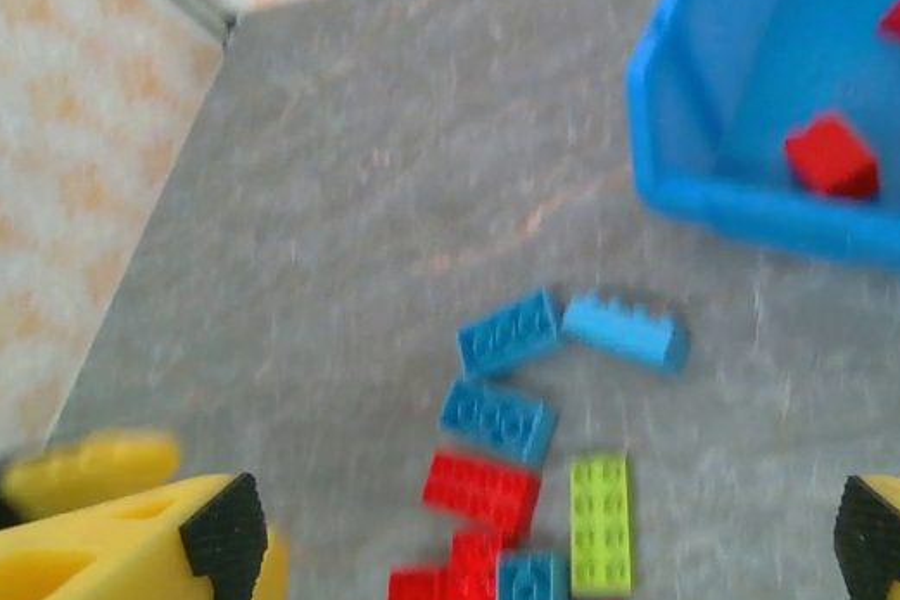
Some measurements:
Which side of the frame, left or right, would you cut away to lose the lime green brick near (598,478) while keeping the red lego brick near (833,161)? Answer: left
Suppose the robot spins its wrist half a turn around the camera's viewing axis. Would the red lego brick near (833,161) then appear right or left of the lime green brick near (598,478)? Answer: left
